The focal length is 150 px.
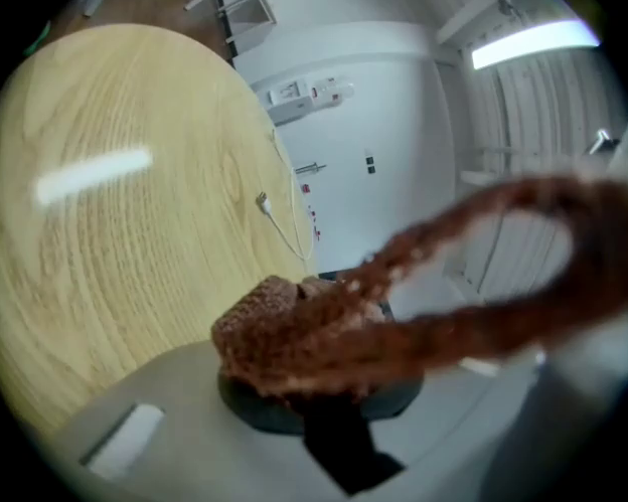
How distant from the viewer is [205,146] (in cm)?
9.8

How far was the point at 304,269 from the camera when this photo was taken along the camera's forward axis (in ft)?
1.104

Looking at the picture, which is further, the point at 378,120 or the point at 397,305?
the point at 397,305

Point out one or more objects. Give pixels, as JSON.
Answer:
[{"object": "cloth", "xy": [312, 341]}]

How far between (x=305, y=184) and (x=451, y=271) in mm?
2660

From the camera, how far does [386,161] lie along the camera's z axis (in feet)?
4.912

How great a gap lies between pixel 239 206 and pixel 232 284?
0.078 meters

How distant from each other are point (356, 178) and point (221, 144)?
1.801 metres

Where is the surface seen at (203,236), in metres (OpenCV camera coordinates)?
(-0.079, -0.010, 0.094)

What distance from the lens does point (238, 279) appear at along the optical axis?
12.4cm

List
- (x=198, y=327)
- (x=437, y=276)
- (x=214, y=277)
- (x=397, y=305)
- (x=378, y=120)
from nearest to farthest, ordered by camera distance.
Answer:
(x=198, y=327)
(x=214, y=277)
(x=378, y=120)
(x=437, y=276)
(x=397, y=305)

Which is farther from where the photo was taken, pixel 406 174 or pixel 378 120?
pixel 406 174

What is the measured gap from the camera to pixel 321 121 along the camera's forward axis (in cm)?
135.3

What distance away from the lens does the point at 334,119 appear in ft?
4.356

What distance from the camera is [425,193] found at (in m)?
1.599

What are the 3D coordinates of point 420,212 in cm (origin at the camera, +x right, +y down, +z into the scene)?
(140.2, -49.4, 172.3)

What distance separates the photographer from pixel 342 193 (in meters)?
1.746

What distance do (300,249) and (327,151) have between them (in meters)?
1.658
